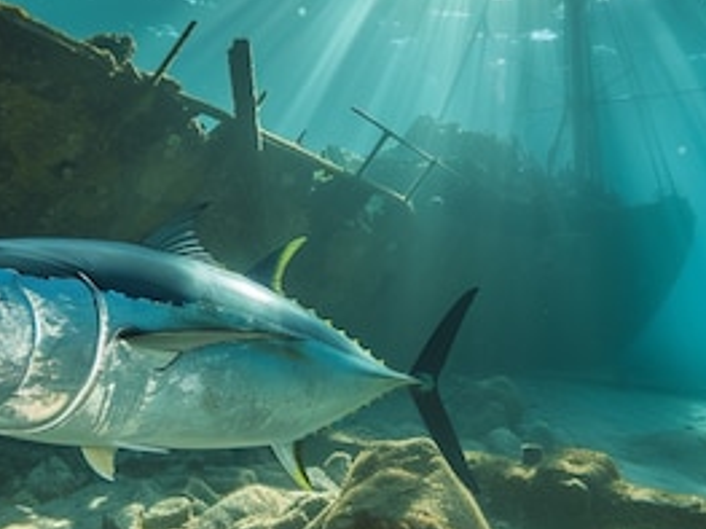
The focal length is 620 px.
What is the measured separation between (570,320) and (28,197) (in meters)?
14.1

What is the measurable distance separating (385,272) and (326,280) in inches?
68.6

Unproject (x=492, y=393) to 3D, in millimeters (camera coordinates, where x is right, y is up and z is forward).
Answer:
(2404, -2240, 10449)

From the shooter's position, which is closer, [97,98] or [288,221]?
[97,98]

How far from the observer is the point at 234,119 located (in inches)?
256

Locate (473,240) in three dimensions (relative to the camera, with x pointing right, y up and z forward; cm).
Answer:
(263, 47, 1342)

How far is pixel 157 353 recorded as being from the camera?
1592mm

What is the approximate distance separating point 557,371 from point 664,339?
3559cm

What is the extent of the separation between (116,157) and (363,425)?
5440 mm

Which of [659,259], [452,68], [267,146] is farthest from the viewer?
[452,68]

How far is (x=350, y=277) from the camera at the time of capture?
940 cm

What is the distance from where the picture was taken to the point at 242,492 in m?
4.71

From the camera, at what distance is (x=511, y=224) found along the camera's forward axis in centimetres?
1499

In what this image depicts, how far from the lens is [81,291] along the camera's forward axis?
147cm

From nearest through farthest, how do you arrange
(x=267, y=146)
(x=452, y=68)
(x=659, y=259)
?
(x=267, y=146)
(x=659, y=259)
(x=452, y=68)

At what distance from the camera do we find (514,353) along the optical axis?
15.0 m

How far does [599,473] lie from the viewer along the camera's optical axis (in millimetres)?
5579

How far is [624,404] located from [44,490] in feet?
42.6

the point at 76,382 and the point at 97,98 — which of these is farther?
the point at 97,98

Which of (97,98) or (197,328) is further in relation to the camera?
(97,98)

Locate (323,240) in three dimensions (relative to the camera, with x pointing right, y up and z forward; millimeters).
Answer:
(-406, 309, 8841)

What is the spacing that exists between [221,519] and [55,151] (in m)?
3.15

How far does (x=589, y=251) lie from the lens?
16444mm
